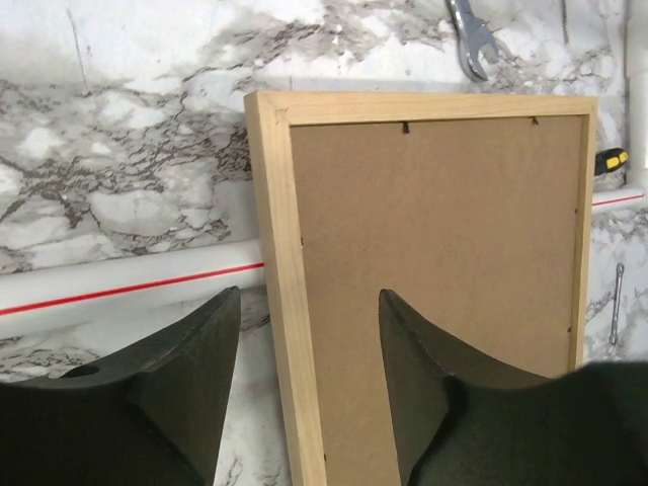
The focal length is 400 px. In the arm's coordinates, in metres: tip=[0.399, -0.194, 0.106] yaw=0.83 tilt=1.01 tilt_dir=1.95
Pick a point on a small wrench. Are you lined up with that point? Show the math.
Small wrench: at (476, 37)
Going straight down, the gripper lands at: (244, 284)
Gap right in the image ~ 0.210 m
Gap up in the image ~ 0.192 m
Image right, in the arm's axes = (cos(yaw), sin(yaw)) = (cos(0.83), sin(0.83)) = (0.675, 0.738)
Image up, in the arm's axes = (-sin(yaw), cos(yaw)) = (-0.738, 0.675)
Move = gap right * image right + gap up * image up = 0.210 * (0.675, 0.738) + 0.192 * (-0.738, 0.675) = (0.000, 0.285) m
New position = tip + move = (0.399, -0.194) + (0.000, 0.285) = (0.399, 0.091) m
Distance to move = sqrt(0.000**2 + 0.285**2) = 0.285 m
Lined up (within 0.02 m)? 0.285 >= 0.02, so no
